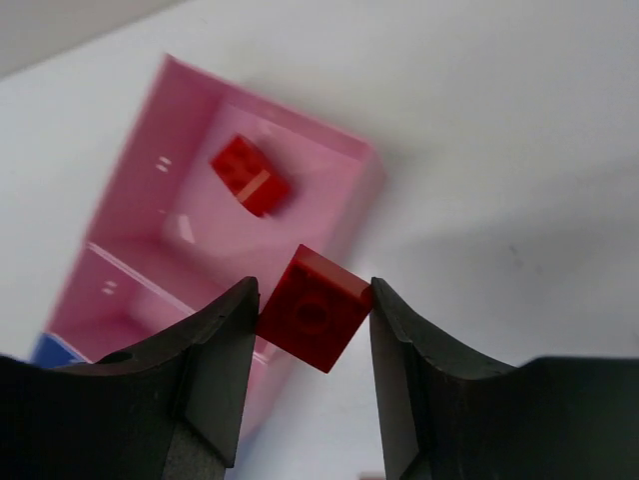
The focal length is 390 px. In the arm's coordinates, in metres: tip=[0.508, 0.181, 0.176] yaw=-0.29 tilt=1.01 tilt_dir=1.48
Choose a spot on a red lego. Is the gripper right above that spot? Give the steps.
Red lego: at (318, 305)
Going straight down, the gripper lands at: (313, 287)
Offset right in the image: about 0.006 m
Offset up in the image: about -0.007 m
Image right, in the arm's axes = (cos(yaw), sin(yaw)) = (cos(-0.29), sin(-0.29)) = (0.958, -0.286)
Image up, in the arm's axes = (-sin(yaw), cos(yaw)) = (0.286, 0.958)
Move = offset right * image right + offset up * image up = 0.006 * (0.958, -0.286) + (-0.007) * (0.286, 0.958) = (0.004, -0.008) m
Target = tip + move = (0.508, 0.181) + (0.004, -0.008) = (0.512, 0.173) m
Distance to move = sqrt(0.004^2 + (-0.008)^2) = 0.009 m
Lined up (within 0.02 m)? 0.009 < 0.02, so yes
